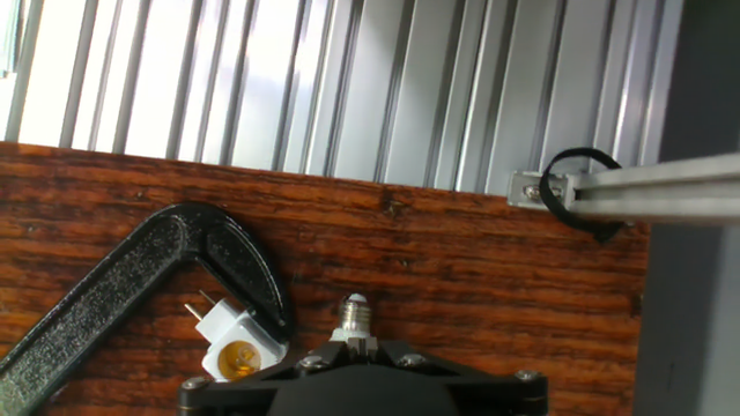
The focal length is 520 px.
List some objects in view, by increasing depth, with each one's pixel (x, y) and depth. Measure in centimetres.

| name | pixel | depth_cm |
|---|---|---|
| white light socket adapter | [238, 348] | 36.9 |
| black metal clamp | [175, 236] | 38.6 |
| black cable tie | [602, 231] | 38.6 |

